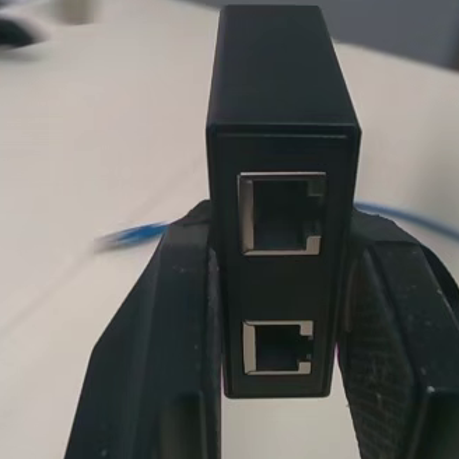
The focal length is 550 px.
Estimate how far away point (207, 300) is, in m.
0.068
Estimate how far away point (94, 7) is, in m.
0.738
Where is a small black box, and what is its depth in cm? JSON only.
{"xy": [281, 125], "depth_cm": 7.2}
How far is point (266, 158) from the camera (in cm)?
7.4
